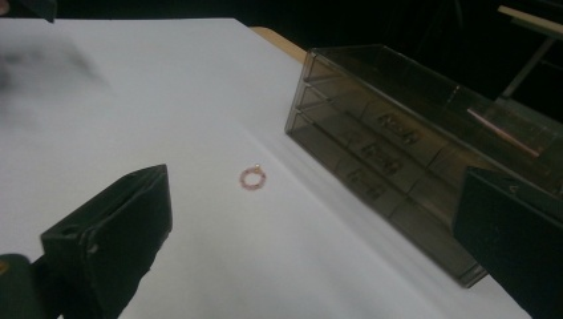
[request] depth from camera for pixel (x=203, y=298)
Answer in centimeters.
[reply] 19.2 centimeters
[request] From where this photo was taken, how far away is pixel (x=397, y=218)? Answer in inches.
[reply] 10.6 inches
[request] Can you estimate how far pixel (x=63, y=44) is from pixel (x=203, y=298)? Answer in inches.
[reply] 16.0 inches
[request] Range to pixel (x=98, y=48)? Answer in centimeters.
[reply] 40.9 centimeters
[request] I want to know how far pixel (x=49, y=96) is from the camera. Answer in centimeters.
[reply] 31.0 centimeters
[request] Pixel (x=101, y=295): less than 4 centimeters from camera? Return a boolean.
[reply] false
